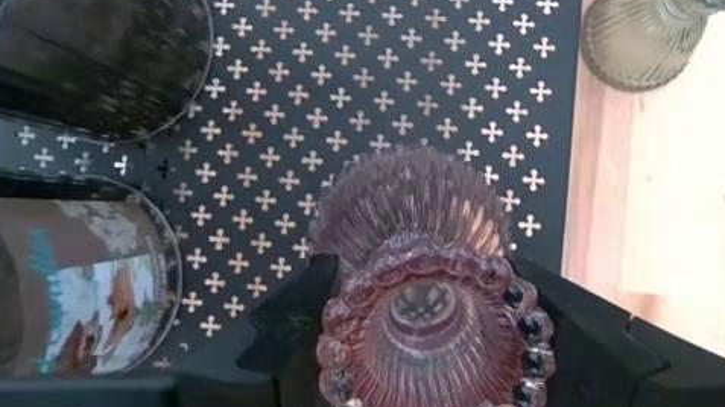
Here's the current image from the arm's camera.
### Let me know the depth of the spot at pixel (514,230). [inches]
6.8 in

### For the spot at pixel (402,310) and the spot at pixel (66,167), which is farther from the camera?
the spot at pixel (66,167)

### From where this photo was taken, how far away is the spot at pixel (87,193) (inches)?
6.0 in

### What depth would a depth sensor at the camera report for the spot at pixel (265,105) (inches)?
7.2 in

